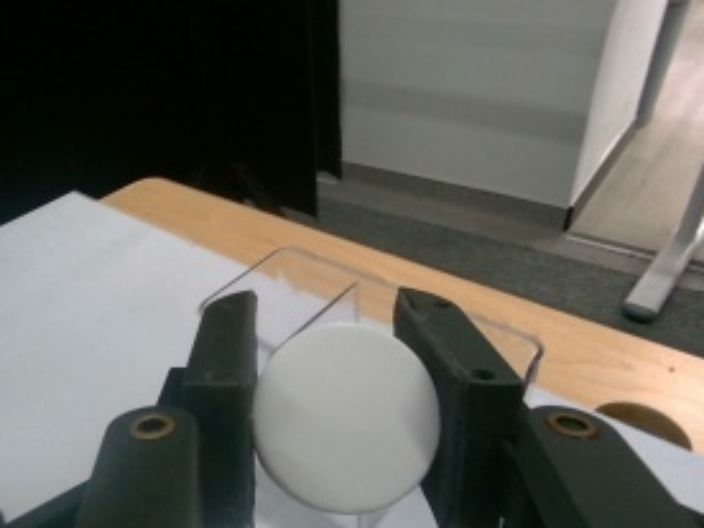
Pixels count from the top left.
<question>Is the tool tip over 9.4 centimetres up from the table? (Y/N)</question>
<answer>Y</answer>
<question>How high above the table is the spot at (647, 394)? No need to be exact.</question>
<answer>0 centimetres</answer>
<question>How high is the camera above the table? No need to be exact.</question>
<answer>24 centimetres</answer>
